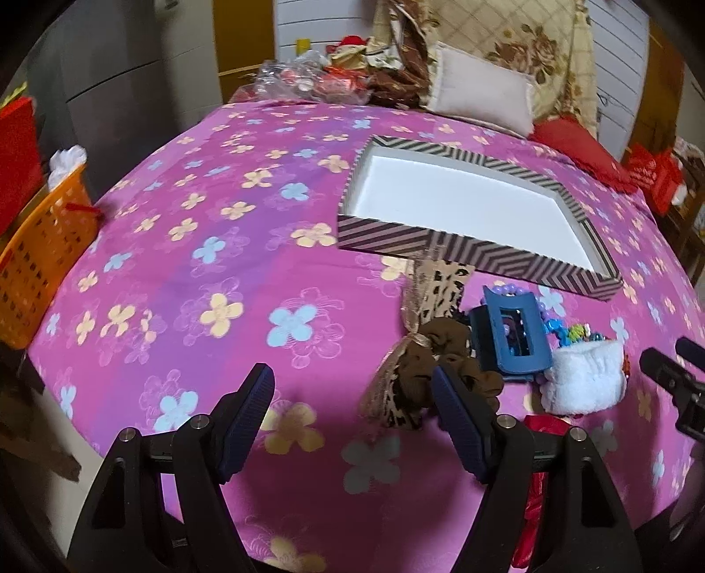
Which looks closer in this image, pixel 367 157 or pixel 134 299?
pixel 134 299

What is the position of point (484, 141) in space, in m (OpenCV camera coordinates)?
(0.283, -0.333, 0.466)

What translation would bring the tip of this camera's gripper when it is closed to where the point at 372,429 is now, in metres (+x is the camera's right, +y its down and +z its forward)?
(0.012, 0.048, 0.024)

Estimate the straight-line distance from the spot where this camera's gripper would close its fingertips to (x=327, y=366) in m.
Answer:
0.054

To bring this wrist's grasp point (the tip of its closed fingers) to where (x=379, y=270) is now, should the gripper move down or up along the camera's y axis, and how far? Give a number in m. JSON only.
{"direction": "up", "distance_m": 0.057}

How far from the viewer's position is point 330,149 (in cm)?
40.6

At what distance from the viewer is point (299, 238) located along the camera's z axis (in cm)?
25.9

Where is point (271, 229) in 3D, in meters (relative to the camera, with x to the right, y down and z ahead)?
(-0.085, -0.070, 0.269)

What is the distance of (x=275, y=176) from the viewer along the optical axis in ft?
1.114

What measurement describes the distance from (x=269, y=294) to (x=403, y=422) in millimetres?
143

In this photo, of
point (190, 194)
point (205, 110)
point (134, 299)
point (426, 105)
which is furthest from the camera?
point (205, 110)

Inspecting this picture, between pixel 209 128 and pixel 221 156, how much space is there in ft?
0.675

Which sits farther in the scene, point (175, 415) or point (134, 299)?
point (134, 299)

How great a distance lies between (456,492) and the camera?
126mm

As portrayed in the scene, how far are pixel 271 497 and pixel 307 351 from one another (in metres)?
0.104

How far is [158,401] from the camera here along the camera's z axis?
0.504ft

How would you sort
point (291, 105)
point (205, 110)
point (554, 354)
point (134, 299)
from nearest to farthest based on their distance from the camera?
point (554, 354)
point (134, 299)
point (291, 105)
point (205, 110)

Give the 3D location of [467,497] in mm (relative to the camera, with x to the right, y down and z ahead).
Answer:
(71, 125, 123)

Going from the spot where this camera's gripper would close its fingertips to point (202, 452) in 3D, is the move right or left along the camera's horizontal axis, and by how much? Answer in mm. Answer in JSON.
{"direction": "left", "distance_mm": 41}

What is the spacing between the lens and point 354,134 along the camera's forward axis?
1.506 ft

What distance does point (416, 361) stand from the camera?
0.487 ft

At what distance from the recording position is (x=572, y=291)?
0.222 metres

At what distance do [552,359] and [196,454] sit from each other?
195mm

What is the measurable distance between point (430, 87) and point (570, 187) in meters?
0.637

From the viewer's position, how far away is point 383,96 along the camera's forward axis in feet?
2.431

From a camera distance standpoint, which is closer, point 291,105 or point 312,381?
point 312,381

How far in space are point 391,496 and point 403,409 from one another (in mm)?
56
